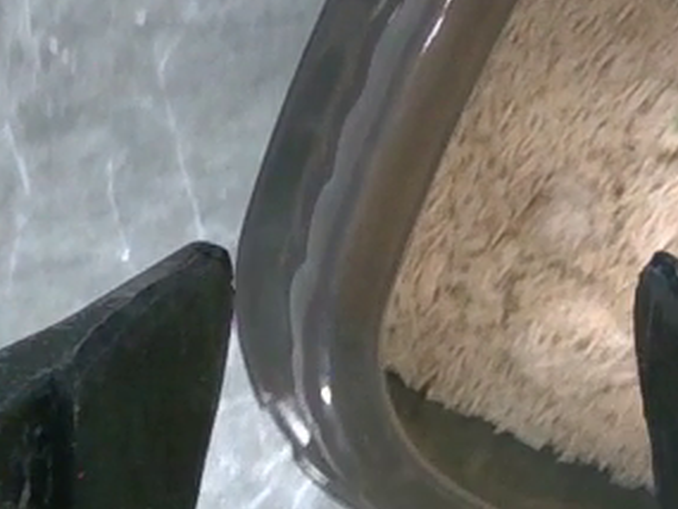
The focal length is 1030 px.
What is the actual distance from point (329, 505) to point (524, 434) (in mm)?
65

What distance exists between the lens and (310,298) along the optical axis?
19.6 centimetres

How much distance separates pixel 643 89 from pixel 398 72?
4.16 inches

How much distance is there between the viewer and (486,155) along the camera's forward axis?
270 mm

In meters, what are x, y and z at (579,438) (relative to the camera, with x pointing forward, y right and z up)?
(0.301, 0.071, -0.054)

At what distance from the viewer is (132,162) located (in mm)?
310

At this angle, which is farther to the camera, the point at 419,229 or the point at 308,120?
the point at 419,229

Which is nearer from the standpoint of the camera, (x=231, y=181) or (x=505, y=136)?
(x=505, y=136)

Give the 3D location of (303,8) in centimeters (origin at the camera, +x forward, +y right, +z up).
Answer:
(29.5, -1.0, 7.1)

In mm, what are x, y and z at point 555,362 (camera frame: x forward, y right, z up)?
(289, 62, -30)

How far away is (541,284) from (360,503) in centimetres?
9.7

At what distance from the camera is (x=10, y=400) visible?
93 mm

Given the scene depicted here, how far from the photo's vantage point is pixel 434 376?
0.977ft

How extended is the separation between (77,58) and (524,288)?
145 millimetres

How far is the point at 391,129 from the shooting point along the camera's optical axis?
18.6 cm

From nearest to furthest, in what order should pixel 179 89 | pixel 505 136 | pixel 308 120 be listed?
pixel 308 120 → pixel 505 136 → pixel 179 89

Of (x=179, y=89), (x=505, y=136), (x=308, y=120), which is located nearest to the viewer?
(x=308, y=120)

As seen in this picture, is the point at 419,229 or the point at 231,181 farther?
the point at 231,181

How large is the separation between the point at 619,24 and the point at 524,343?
0.092 meters

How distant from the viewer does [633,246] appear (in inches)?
10.90

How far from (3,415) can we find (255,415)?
0.234 metres

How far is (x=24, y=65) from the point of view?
1.009 feet

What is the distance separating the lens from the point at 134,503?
113 millimetres
